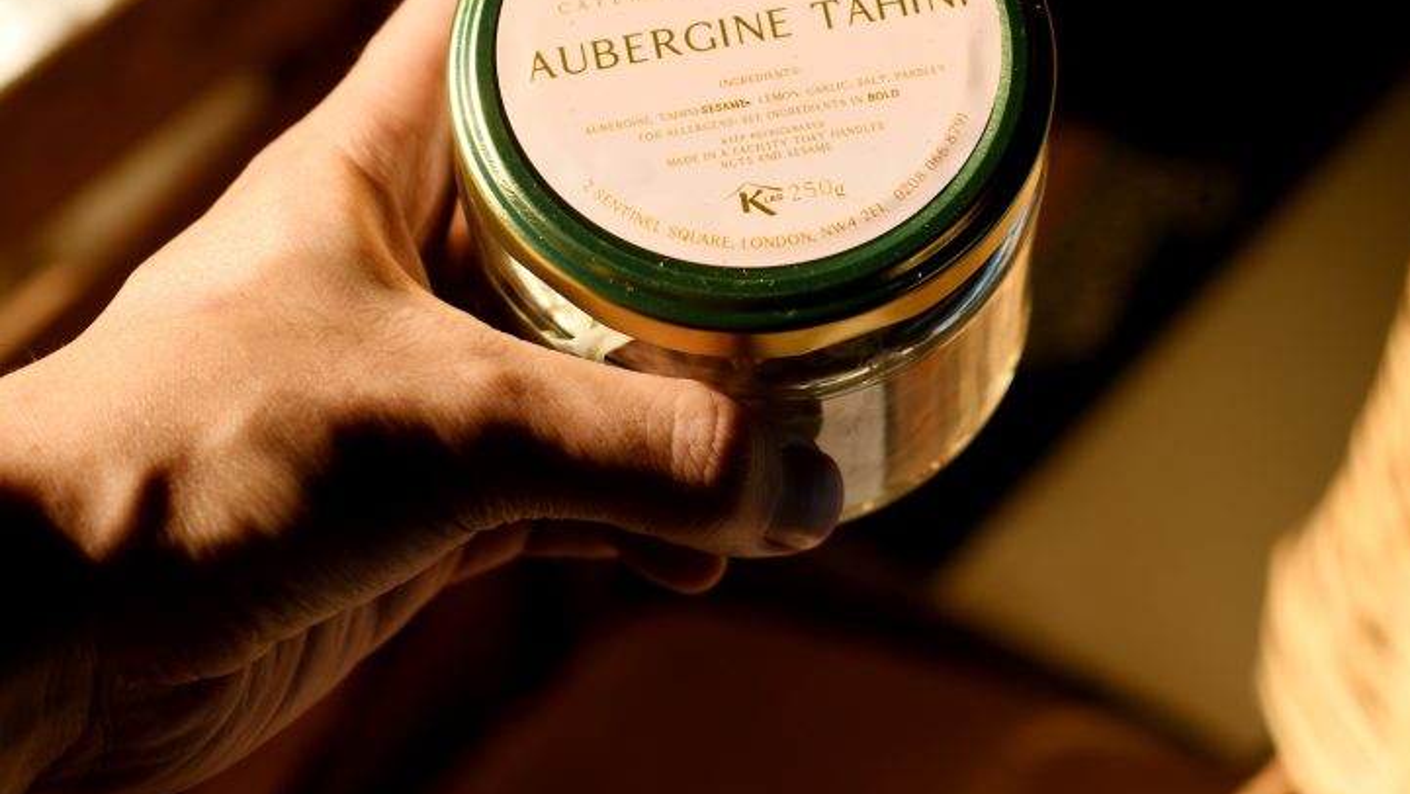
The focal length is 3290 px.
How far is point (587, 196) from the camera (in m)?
0.44
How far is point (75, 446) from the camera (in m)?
0.44
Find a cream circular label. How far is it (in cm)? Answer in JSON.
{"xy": [749, 47], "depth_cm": 44.6}
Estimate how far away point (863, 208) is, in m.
0.44
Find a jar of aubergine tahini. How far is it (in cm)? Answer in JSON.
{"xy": [763, 128], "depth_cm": 44.1}
